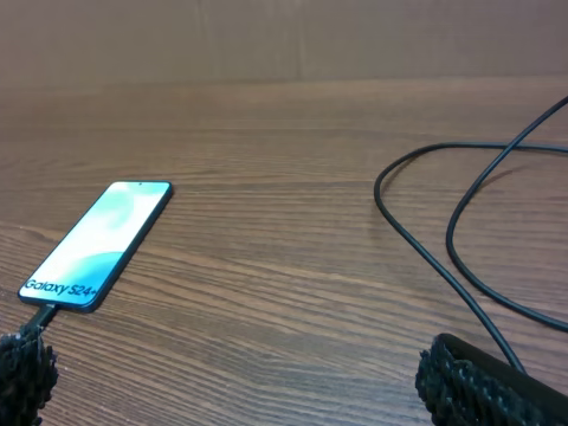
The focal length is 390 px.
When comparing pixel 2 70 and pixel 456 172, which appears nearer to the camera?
pixel 456 172

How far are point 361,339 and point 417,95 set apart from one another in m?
0.360

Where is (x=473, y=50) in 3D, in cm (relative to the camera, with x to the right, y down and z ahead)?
(23.7, -20.5, 50.6)

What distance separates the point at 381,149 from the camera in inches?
15.99

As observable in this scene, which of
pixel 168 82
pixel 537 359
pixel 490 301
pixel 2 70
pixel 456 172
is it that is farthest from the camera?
pixel 2 70

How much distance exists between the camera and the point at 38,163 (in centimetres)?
47.1

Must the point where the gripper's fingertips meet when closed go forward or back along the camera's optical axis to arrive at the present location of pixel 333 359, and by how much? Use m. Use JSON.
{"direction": "forward", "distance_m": 0.137}

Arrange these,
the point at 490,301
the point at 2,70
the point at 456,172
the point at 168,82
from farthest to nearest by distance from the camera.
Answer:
the point at 2,70
the point at 168,82
the point at 456,172
the point at 490,301

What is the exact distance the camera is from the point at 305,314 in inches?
10.16

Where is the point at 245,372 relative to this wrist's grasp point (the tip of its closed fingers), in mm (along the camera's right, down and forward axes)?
(-13, 61, 135)

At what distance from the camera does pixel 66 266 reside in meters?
0.303

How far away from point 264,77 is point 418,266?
16.67 inches

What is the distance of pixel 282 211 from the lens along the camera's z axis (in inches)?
13.55

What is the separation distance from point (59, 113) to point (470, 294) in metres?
0.641

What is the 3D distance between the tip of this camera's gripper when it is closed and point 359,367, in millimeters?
153

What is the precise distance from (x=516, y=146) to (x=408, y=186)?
118 mm

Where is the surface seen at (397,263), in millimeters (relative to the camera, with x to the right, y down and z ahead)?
(80, 36, 285)

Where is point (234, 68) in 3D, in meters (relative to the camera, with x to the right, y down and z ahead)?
(-0.079, -0.230, 0.603)

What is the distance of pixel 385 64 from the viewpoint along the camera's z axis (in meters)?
0.542

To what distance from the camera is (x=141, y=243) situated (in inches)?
12.95

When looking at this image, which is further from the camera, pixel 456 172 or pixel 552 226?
pixel 456 172

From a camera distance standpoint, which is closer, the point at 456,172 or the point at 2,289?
the point at 2,289

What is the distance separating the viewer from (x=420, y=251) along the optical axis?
10.17 inches

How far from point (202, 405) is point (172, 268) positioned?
0.117 meters

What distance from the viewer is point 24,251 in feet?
1.099

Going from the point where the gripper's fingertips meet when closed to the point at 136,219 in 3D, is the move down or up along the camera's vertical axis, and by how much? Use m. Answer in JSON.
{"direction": "up", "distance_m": 0.028}
